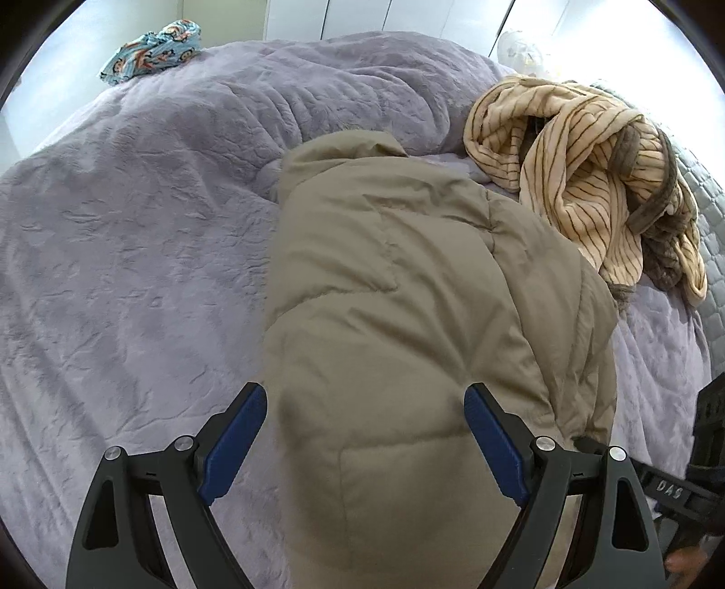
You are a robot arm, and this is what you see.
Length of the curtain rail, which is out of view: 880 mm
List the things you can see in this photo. An olive-brown padded item, a striped bundled cloth, a small patterned cloth, a soft grey-lilac cover and black gripper fingers with blue pads are in view.
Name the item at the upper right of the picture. A bundled striped cloth or garment
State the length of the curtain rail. 880 mm
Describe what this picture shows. A gripper with blue-padded fingers is held over an olive-brown padded item lying on a soft grey-lilac cover, with bundled cloths near the far edge.
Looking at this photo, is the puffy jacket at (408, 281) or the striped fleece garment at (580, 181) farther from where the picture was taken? the striped fleece garment
